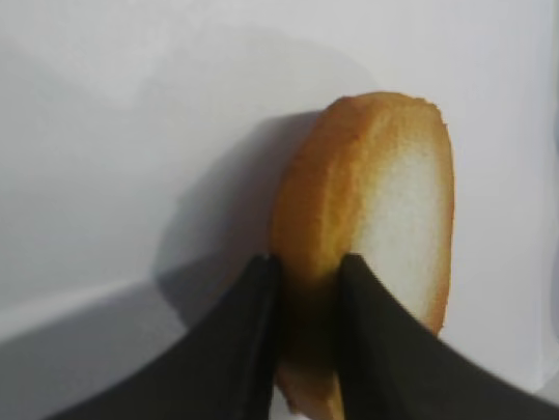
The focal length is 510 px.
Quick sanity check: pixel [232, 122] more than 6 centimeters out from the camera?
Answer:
yes
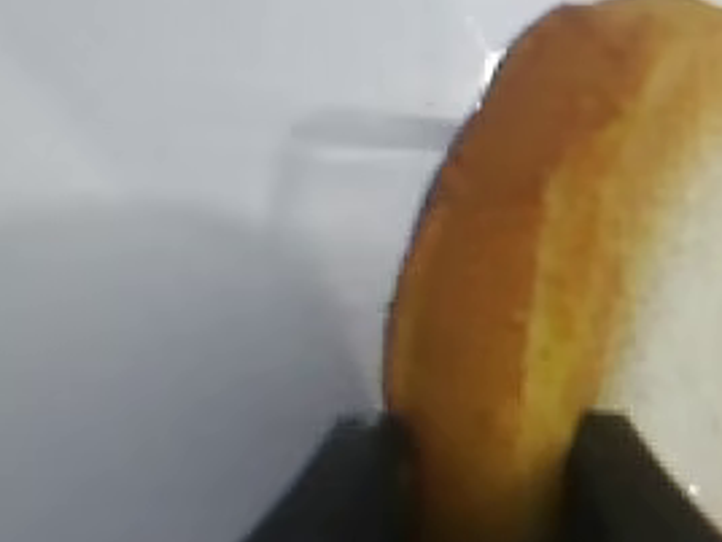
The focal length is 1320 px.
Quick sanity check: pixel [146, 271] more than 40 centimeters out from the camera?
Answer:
no
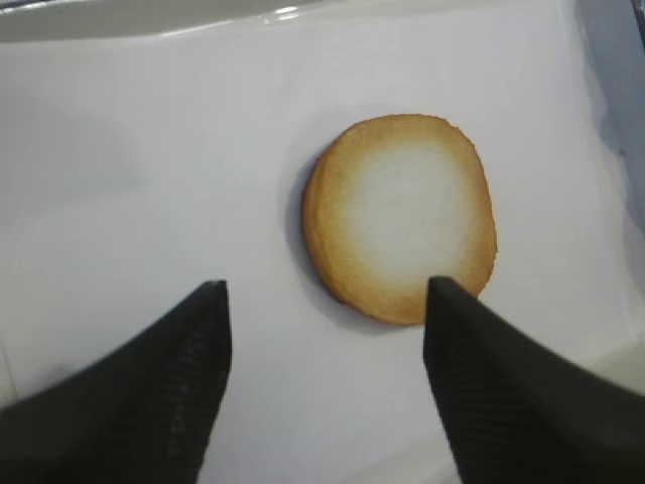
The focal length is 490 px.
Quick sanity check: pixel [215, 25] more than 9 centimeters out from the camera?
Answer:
yes
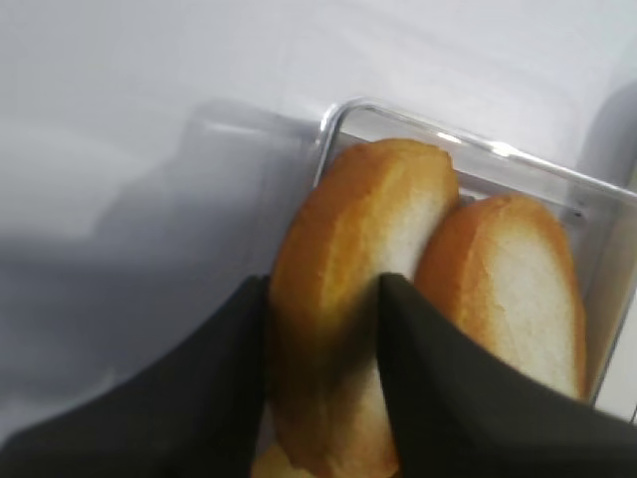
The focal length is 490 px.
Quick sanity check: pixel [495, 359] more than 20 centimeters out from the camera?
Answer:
no
